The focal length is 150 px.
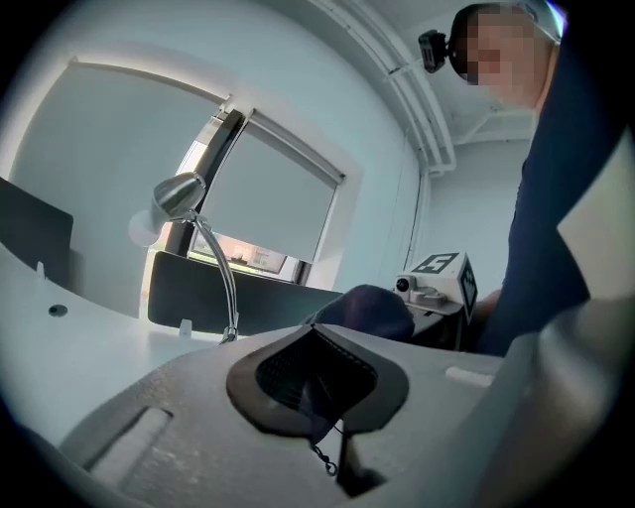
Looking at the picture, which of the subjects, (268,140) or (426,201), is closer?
(268,140)

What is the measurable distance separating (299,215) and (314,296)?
48.6 cm

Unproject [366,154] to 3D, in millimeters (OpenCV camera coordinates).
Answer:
(347, -684, 907)

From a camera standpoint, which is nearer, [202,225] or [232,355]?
[232,355]

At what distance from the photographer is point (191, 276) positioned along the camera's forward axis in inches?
14.45

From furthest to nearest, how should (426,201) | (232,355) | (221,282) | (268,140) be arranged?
(426,201)
(268,140)
(221,282)
(232,355)

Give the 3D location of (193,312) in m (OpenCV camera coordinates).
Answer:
(-0.386, 0.189, 0.375)

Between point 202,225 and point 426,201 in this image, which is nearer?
point 202,225

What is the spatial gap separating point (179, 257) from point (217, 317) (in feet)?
0.748

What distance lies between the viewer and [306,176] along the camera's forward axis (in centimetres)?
86.5

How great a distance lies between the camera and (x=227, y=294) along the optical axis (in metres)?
0.179

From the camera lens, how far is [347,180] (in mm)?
957

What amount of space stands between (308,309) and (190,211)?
578mm

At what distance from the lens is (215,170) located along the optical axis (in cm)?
59.4

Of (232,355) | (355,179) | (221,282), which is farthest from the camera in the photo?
(355,179)

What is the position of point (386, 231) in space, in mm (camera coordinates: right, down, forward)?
(554, -164, 1124)

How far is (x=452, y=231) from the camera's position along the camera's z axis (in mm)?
1382

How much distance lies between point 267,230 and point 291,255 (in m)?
0.207

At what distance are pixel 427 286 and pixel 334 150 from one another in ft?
2.983

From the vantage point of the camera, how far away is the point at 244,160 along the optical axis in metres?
0.650

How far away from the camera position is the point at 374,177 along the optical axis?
974 millimetres

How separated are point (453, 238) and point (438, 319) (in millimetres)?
1937

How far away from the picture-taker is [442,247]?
56.67 inches
